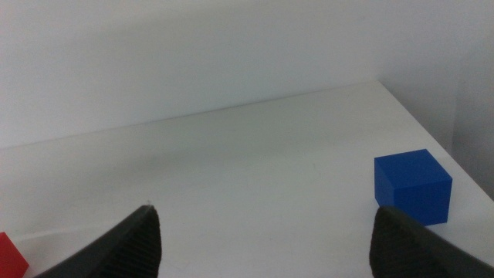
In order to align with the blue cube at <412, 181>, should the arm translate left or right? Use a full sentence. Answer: To grasp the blue cube at <412, 181>, the jaws have to slide right.
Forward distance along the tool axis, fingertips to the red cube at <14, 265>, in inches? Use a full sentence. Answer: The approach depth from the fingertips to the red cube at <14, 265> is about 7.2 in.
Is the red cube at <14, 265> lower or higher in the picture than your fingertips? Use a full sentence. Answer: The red cube at <14, 265> is lower in the picture.
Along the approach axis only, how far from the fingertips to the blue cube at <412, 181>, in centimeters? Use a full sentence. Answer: Along the gripper's pointing direction, the blue cube at <412, 181> lies ahead of the fingertips by 16.3 cm.
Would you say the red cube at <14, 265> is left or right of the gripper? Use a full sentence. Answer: The side of the gripper that the red cube at <14, 265> is on is the left.
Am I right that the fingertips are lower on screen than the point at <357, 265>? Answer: No.
